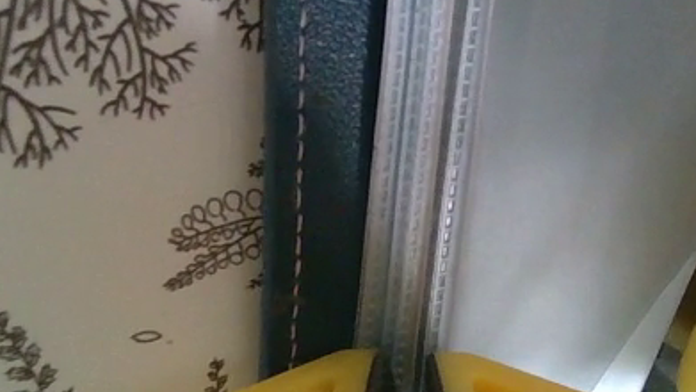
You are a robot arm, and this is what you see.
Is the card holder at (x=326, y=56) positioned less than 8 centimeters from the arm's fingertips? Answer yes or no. yes
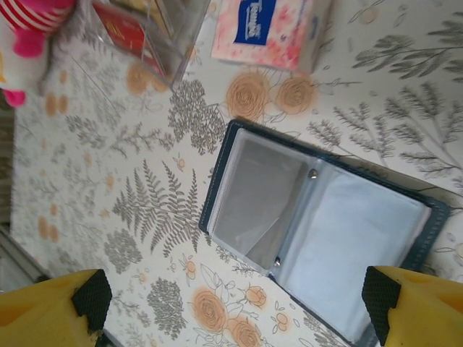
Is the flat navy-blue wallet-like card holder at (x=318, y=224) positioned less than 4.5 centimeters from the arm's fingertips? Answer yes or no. no
